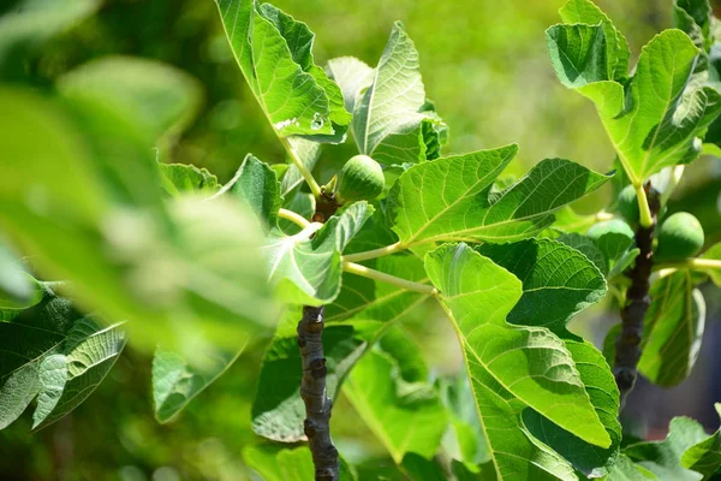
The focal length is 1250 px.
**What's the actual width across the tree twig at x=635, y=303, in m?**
0.015 metres.

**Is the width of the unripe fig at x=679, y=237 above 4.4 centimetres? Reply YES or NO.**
NO.

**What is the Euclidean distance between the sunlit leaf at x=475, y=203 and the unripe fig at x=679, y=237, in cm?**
16.1 centimetres.

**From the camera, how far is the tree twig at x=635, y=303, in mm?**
754 millimetres.

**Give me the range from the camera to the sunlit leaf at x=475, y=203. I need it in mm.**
641 millimetres.

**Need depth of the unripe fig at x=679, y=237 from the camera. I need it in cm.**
73.7 centimetres.

